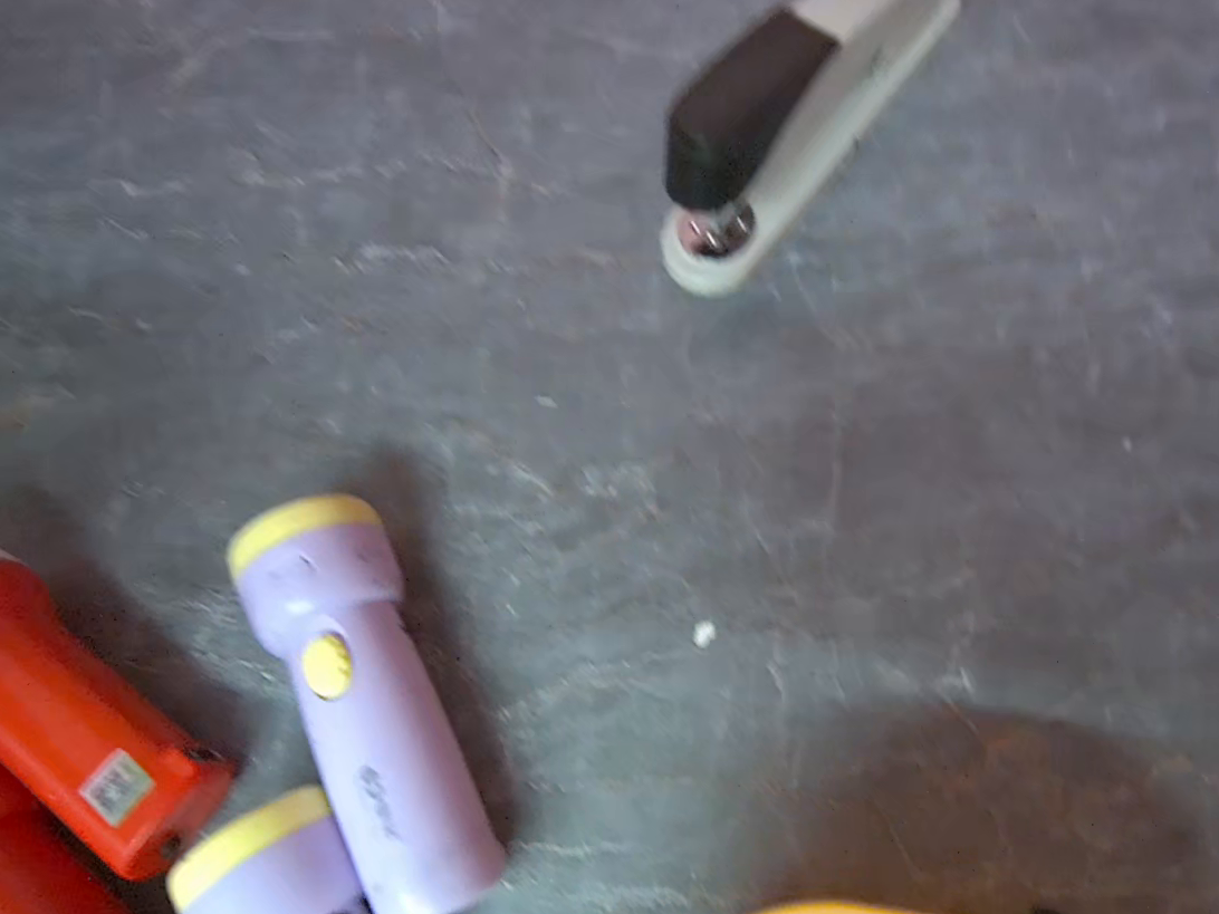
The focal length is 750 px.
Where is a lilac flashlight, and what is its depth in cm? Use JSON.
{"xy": [316, 571], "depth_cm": 22.2}
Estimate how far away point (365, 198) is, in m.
0.31
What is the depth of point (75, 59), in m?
0.35
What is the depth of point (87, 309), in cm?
31.0
